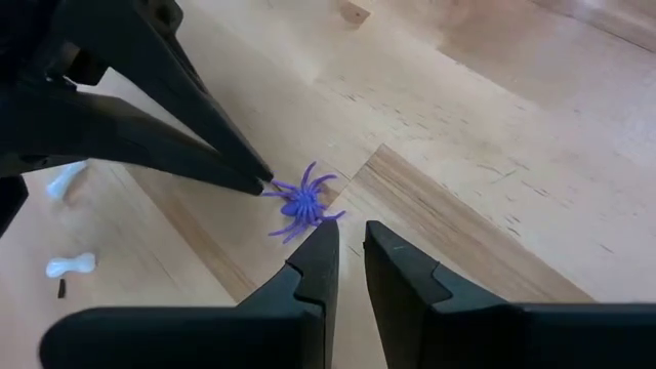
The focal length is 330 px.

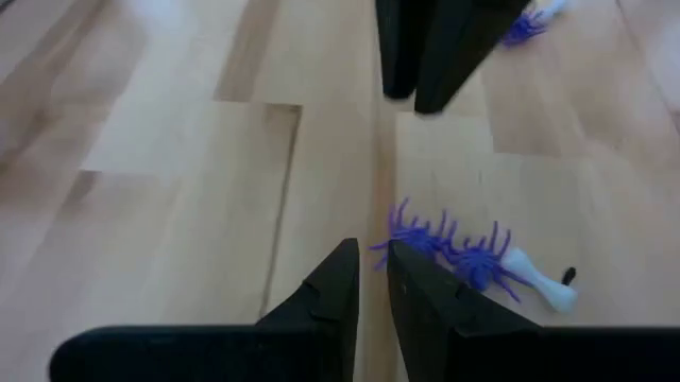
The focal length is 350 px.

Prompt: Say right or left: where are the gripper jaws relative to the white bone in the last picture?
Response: Left

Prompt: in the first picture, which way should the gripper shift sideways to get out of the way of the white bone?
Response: Right

